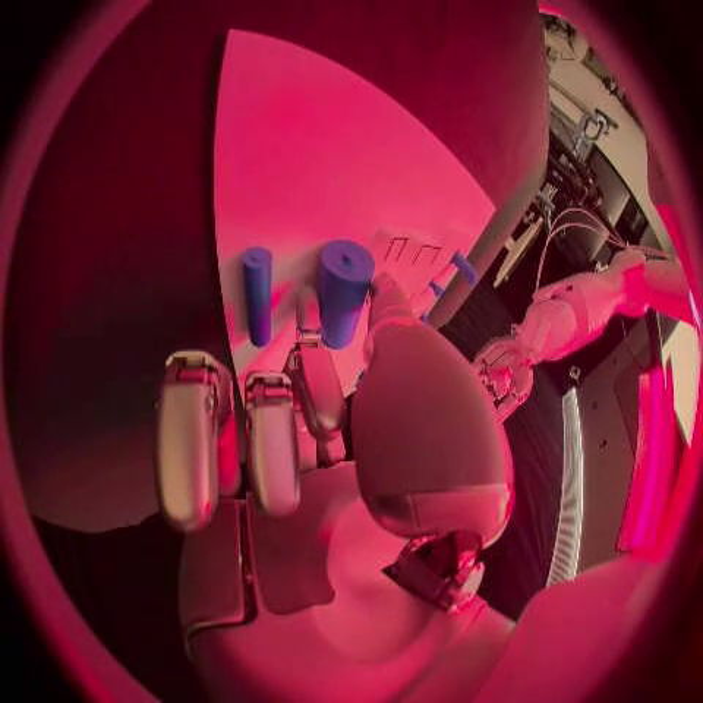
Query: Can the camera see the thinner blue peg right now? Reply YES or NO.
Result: YES
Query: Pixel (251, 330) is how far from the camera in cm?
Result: 11.0
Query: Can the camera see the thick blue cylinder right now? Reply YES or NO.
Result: YES
